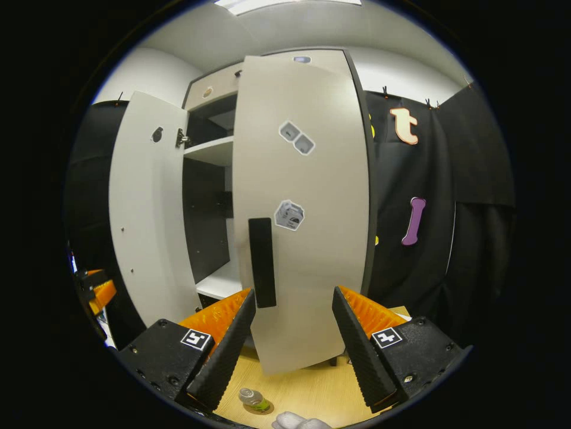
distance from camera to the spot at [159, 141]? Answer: 13.2 inches
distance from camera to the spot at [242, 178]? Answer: 9.2 inches
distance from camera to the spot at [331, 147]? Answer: 11.7 inches
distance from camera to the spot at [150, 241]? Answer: 13.6 inches
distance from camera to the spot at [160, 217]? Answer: 15.1 inches
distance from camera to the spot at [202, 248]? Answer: 22.1 inches
